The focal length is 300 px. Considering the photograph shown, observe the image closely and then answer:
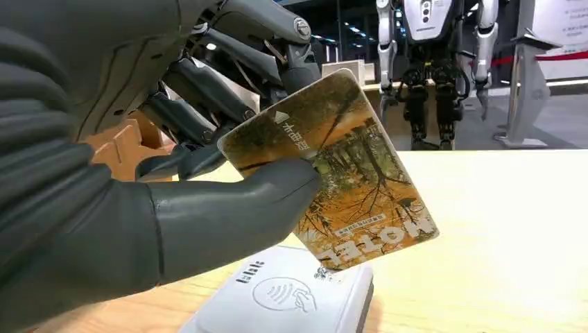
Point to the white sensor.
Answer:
(284, 295)

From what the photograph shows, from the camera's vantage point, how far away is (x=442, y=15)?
5.333 feet

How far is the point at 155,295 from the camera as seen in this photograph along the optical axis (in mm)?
225

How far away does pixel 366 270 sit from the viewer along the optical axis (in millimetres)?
193

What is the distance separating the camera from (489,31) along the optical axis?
1599mm

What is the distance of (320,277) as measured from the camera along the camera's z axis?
0.186 meters

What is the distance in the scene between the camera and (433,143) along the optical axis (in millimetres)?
2032

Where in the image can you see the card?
(333,174)

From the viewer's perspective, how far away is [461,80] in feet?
5.896

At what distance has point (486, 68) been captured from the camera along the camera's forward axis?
1657 millimetres

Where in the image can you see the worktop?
(499,229)

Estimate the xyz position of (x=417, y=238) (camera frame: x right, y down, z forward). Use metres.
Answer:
(0.059, 0.034, 0.143)

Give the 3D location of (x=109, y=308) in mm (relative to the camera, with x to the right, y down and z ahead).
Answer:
(-132, 101, 215)
